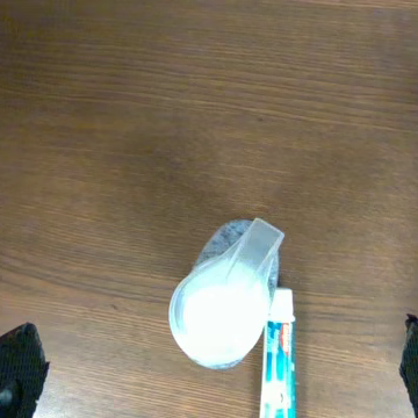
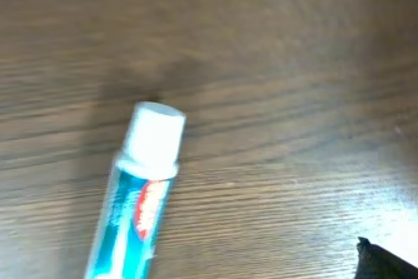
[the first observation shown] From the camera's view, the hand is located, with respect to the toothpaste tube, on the left.
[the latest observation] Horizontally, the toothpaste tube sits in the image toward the left.
